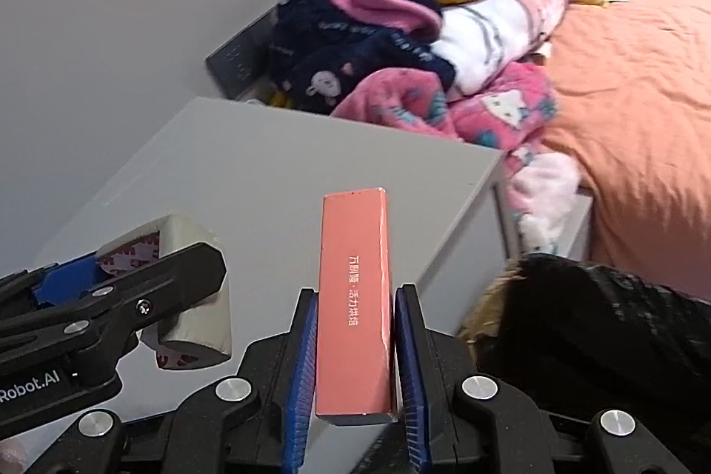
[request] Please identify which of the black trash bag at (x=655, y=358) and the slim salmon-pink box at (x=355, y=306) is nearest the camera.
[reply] the slim salmon-pink box
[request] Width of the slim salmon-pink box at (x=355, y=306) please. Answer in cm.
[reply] approx. 1.9 centimetres
